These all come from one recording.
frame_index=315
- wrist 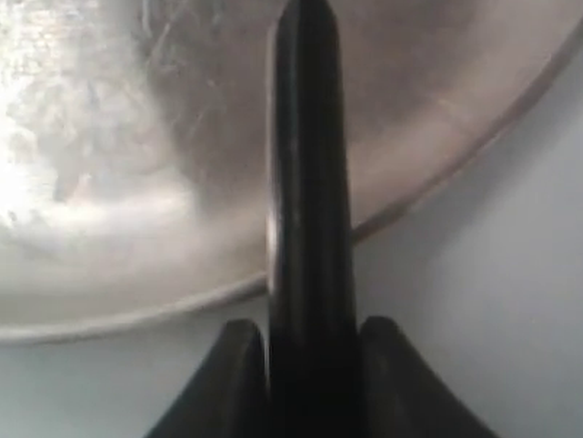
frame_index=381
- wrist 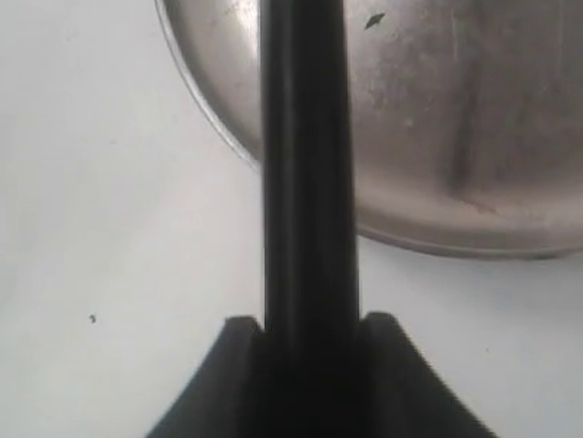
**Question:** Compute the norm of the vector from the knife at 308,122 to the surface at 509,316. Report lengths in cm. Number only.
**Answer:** 15.9

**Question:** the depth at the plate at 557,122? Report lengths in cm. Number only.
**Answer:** 24.9

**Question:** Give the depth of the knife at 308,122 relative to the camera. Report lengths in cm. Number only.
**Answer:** 11.4

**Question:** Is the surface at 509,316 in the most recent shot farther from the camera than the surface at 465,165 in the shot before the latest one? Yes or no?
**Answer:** Yes.

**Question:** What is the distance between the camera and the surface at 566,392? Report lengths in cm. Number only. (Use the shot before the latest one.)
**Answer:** 13.5

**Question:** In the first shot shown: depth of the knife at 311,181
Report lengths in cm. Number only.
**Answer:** 11.4

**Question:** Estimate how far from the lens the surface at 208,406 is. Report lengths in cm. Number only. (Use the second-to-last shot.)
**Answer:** 9.0

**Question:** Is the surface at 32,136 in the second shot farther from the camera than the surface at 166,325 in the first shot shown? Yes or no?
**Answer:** Yes.

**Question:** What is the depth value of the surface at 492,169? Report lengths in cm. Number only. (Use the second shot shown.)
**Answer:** 25.3

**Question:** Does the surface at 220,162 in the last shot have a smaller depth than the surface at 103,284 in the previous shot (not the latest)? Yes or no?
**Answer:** No.

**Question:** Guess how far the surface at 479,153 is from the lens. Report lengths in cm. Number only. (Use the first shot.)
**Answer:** 14.2

